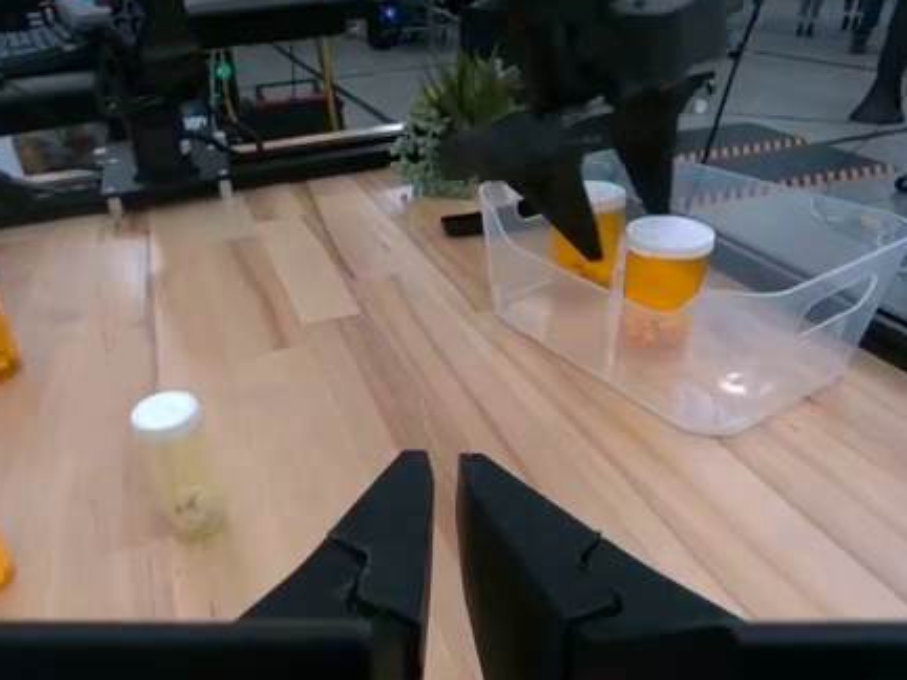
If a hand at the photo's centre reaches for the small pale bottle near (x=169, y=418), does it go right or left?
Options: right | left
left

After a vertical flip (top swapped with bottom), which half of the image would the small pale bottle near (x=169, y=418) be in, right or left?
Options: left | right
left

